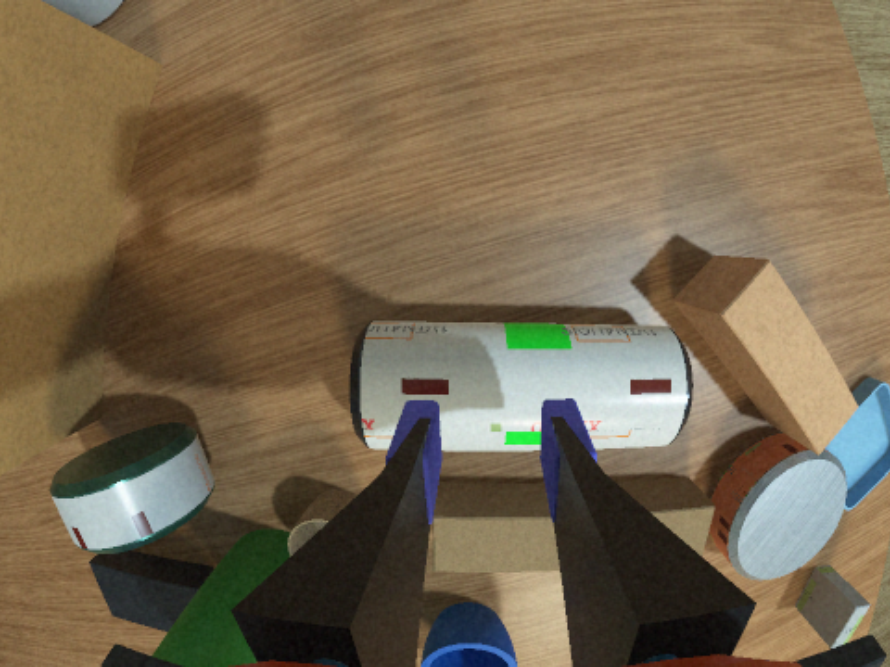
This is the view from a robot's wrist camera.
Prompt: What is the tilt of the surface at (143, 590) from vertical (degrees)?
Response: 90

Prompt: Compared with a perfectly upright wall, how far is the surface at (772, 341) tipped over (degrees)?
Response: 90

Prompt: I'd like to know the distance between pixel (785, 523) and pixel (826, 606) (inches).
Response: 4.5

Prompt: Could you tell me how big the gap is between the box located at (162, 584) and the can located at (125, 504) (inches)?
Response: 2.1

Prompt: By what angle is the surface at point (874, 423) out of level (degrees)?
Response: 1

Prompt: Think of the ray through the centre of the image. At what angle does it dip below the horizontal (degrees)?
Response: 79

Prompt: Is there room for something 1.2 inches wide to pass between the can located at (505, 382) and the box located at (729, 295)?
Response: no

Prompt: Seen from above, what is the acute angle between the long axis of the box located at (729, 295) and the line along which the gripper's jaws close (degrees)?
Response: 46

